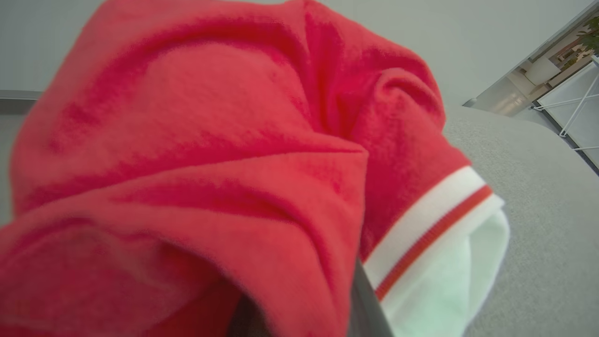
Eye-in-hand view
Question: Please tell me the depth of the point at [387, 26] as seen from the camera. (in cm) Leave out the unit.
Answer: 47.7

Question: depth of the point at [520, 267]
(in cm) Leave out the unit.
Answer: 16.9

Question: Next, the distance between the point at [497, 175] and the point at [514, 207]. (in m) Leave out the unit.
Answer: 0.039

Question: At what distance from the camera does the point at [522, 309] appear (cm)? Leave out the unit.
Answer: 14.5

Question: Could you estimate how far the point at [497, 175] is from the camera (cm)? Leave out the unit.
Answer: 24.0

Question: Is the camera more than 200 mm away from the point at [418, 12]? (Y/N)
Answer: Y

